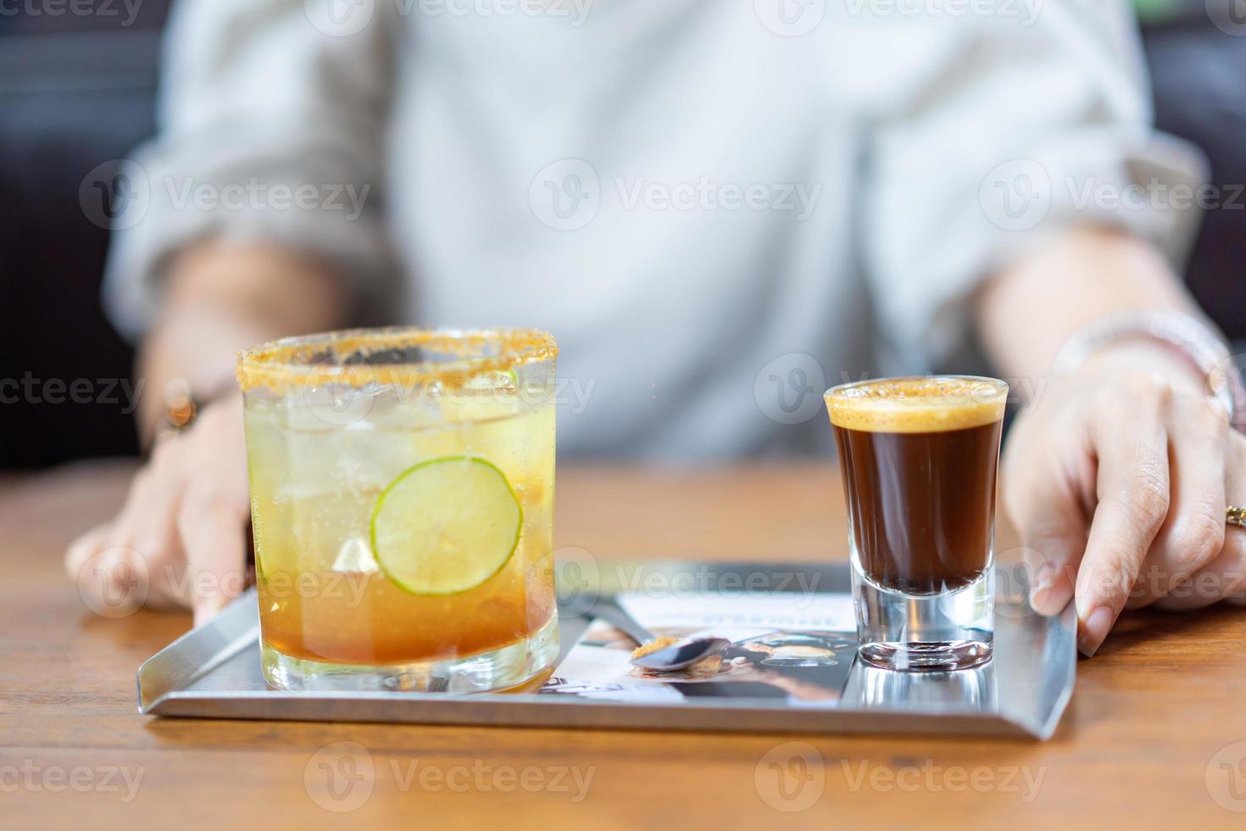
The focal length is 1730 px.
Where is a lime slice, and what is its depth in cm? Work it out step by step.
Position in the image: (446, 526)
Edges: (376, 560), (514, 491)
Apparent size = √((514 - 376)² + (560 - 491)²) = 154 px
Real size ≈ 4.1 cm
Distance from the camera = focal length · real size / apparent size = 1730 · 4.1 / 154 = 46.1 cm
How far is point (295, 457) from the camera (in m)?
0.476
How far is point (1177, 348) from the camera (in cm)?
61.3
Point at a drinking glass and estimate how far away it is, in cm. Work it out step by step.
Position in the image: (403, 509)
Edges: (392, 329), (413, 688)
Apparent size = √((413 - 392)² + (688 - 329)²) = 360 px
Real size ≈ 9.8 cm
Distance from the camera = focal length · real size / apparent size = 1730 · 9.8 / 360 = 47.1 cm
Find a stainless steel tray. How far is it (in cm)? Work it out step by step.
Position in the image: (864, 695)
Edges: (138, 680), (1073, 673)
Apparent size = √((1073 - 138)² + (680 - 673)²) = 935 px
Real size ≈ 25.3 cm
Distance from the camera = focal length · real size / apparent size = 1730 · 25.3 / 935 = 46.8 cm
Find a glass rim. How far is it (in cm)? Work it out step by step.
Position in the image: (363, 342)
Edges: (236, 366), (557, 347)
Apparent size = √((557 - 236)² + (366 - 347)²) = 322 px
Real size ≈ 9.3 cm
Distance from the camera = focal length · real size / apparent size = 1730 · 9.3 / 322 = 50.0 cm
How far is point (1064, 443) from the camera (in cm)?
55.9
